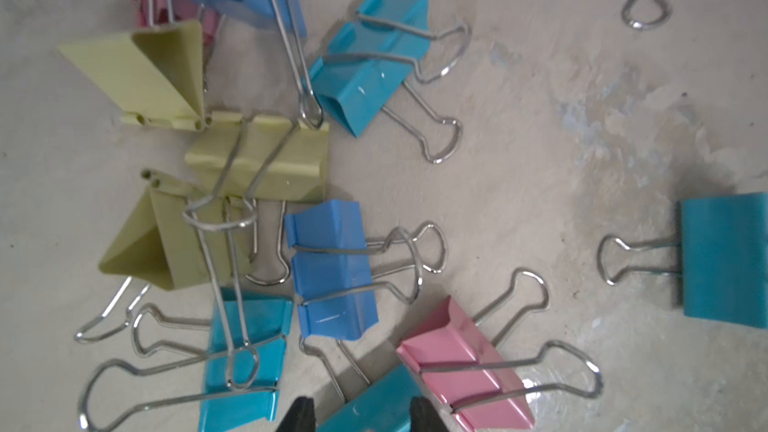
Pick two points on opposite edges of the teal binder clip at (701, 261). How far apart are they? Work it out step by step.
Physical span ≈ 5.0 cm
Endpoints: (701, 198), (701, 318)
Apparent span = 318 - 198 = 120 px
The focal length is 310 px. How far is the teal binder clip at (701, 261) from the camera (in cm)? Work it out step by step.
Depth = focal length × physical span / apparent span = 310 × 5.0 / 120 = 12.9 cm
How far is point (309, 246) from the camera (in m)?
0.13
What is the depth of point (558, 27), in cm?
14.5
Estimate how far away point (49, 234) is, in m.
0.14
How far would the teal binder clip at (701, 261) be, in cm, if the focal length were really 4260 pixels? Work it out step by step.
Depth = focal length × physical span / apparent span = 4260 × 5.0 / 120 = 177.5 cm
